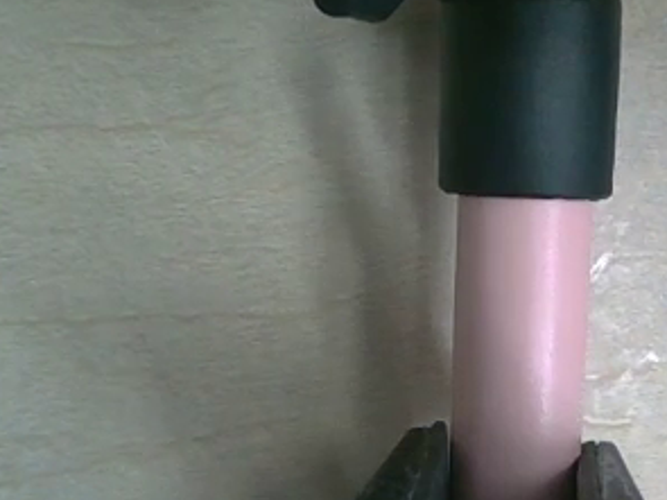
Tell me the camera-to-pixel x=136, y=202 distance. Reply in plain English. Pixel x=136, y=202 sits about 15.3 centimeters away.
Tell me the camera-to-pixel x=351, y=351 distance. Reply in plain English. Pixel x=351, y=351 sits about 16.3 centimeters away.
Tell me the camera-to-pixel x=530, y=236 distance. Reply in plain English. Pixel x=530, y=236 sits about 12.2 centimeters away.
